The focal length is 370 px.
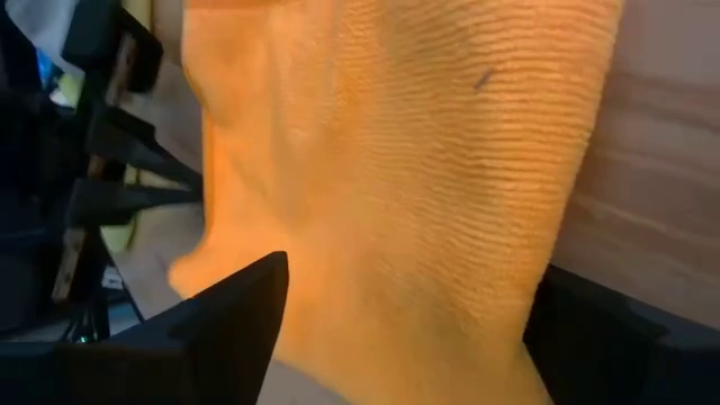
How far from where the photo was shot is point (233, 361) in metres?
0.070

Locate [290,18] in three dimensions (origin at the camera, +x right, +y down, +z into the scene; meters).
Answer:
(-0.028, -0.068, 0.133)

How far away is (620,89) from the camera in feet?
0.239

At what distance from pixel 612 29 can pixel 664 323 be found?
54 mm

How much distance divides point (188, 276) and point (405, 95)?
0.142 metres

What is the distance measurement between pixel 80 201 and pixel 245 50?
129 mm

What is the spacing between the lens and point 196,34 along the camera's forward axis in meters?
0.167

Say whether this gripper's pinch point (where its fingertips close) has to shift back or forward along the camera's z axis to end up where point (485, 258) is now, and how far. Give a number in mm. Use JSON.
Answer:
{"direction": "back", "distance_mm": 22}

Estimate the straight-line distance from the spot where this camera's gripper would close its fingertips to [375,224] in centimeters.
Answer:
1.7

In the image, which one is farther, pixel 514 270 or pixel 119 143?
pixel 119 143

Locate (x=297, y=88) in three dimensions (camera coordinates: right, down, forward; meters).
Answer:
(-0.027, -0.044, 0.140)

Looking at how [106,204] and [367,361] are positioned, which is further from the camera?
[106,204]

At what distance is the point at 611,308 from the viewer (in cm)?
6.8

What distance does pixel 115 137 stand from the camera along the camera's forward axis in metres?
0.195

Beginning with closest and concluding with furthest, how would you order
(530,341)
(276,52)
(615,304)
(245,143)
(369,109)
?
1. (615,304)
2. (530,341)
3. (369,109)
4. (276,52)
5. (245,143)

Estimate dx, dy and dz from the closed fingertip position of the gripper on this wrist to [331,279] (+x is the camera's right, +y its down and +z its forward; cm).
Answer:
(-2.4, 1.0, 3.0)

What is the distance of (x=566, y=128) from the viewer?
7.7 centimetres

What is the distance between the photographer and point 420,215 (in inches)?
4.10

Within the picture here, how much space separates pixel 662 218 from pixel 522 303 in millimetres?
34

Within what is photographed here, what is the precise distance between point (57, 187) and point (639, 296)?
0.890 feet

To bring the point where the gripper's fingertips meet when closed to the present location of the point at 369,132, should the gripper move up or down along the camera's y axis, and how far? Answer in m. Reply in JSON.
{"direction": "up", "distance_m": 0.041}

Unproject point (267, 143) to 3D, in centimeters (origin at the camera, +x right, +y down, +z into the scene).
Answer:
(-4.4, -2.6, 15.9)

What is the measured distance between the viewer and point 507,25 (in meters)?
0.075

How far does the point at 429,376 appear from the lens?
0.358 feet

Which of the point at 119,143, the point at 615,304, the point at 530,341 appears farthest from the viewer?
the point at 119,143

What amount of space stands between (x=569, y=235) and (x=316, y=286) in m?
0.093

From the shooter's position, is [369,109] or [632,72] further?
[369,109]
